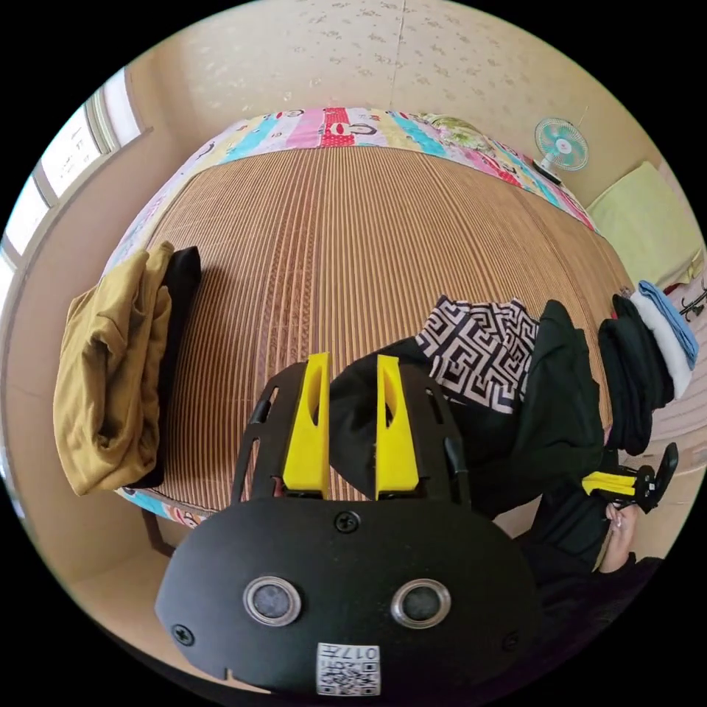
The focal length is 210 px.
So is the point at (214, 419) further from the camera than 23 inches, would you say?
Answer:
no
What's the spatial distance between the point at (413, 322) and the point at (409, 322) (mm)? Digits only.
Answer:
6
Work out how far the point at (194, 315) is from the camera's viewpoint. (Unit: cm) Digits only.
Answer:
28.6
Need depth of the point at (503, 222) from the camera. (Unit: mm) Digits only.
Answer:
416
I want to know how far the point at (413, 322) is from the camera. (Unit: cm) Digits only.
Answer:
29.8
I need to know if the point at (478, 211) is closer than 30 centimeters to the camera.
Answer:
no
